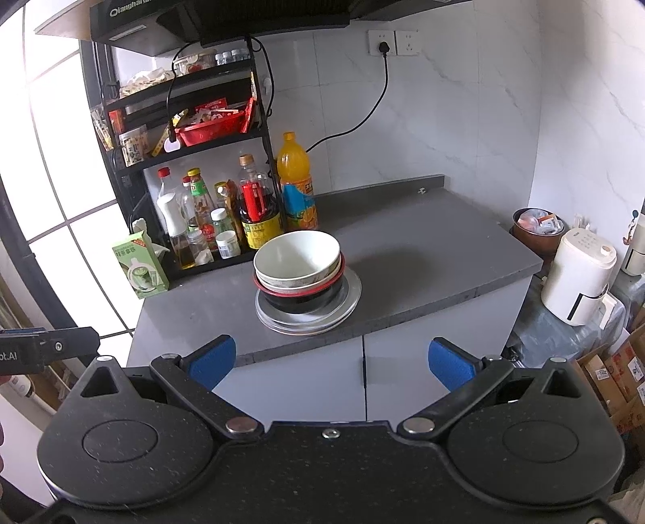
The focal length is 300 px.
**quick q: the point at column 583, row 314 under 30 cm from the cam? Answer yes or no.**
no

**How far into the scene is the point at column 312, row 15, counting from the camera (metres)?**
0.578 m

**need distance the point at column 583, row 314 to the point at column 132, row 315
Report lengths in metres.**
1.677 m

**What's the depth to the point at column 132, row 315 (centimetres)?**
104.1 cm

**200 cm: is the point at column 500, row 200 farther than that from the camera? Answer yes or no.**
no

